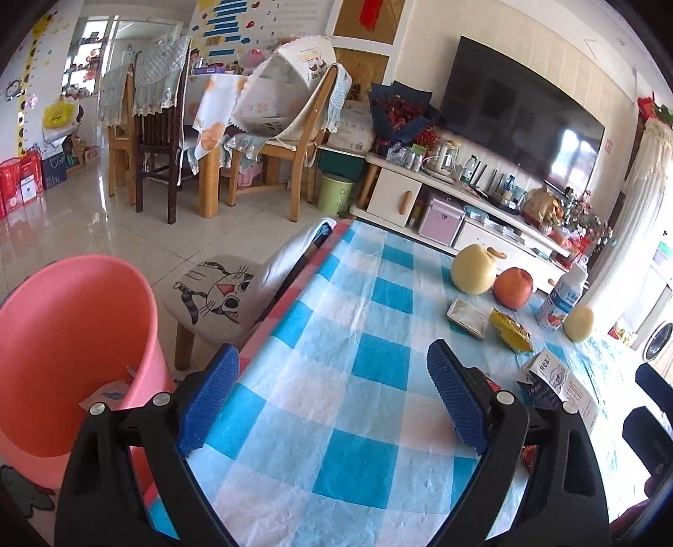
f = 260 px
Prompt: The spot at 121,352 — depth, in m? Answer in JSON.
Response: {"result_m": 0.225}

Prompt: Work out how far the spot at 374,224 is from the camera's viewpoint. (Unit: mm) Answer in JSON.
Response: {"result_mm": 1560}

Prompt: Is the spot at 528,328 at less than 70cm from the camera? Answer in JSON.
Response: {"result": true}

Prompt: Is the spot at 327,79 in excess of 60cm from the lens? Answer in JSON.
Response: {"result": true}

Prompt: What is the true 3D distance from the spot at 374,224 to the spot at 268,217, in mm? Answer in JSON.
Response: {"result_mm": 638}

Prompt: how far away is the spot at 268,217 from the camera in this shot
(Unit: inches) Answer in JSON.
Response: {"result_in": 56.3}

